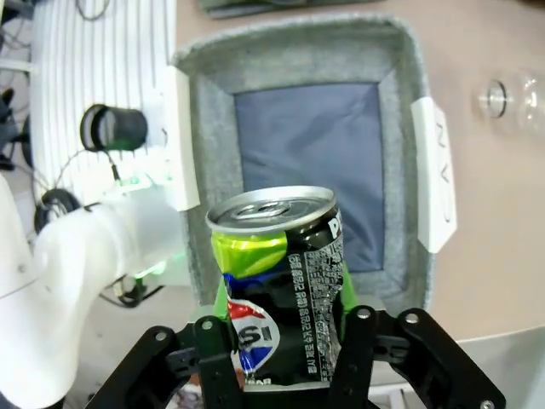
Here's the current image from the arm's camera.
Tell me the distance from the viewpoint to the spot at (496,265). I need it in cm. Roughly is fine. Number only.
32
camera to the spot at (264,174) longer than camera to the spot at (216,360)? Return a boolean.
True
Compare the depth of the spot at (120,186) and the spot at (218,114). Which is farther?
spot at (120,186)
